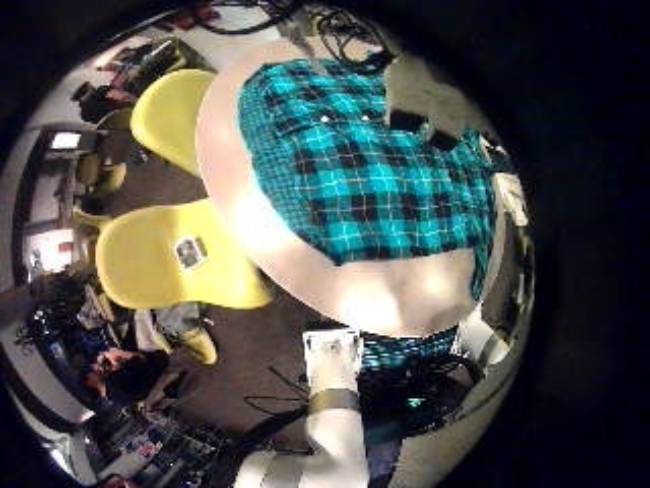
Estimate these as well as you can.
Tell me the distance from the viewpoint to the plaid shirt near 366,173.
6.9 in.
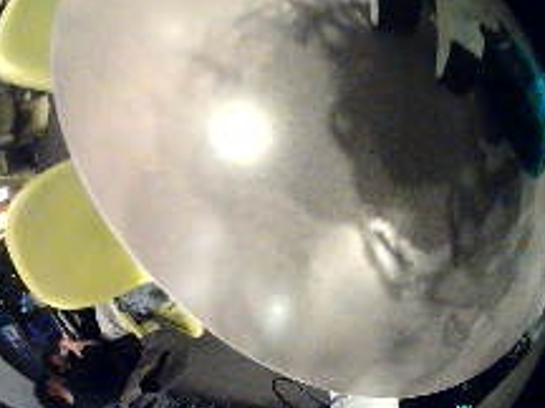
Tell me the distance from the viewpoint to the table near 238,124.
2.4 in.
